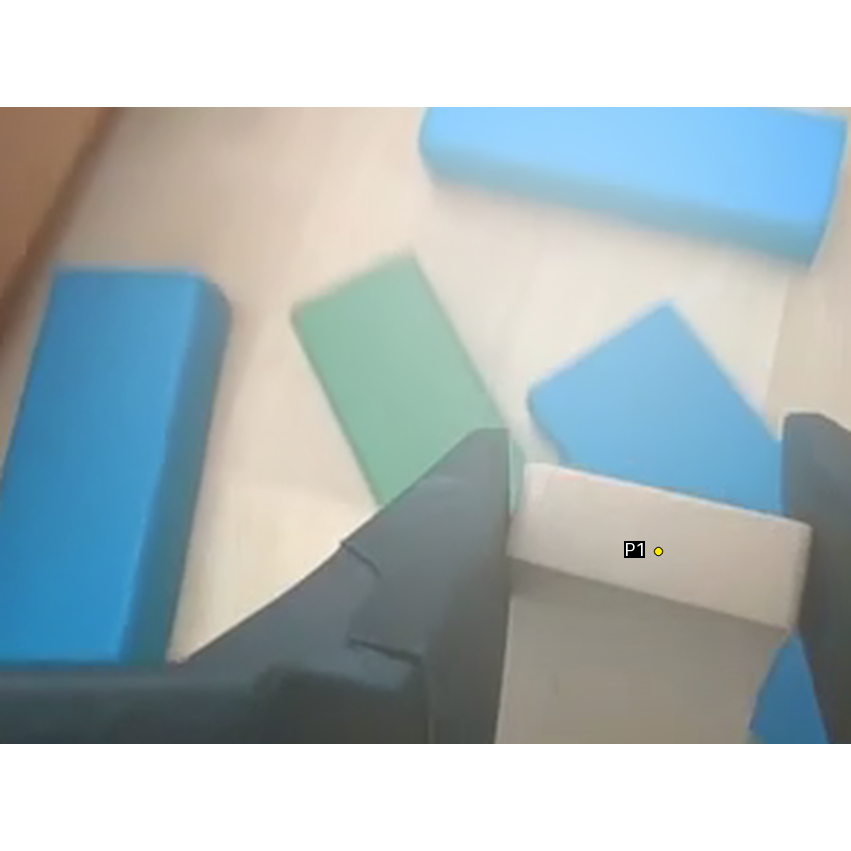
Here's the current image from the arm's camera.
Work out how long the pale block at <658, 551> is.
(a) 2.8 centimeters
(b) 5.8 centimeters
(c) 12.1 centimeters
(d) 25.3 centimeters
a

